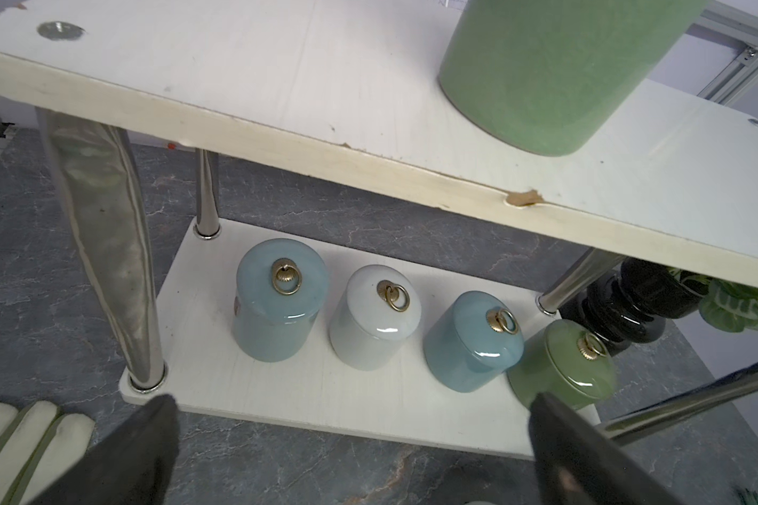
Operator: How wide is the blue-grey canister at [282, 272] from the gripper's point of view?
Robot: approximately 73 mm
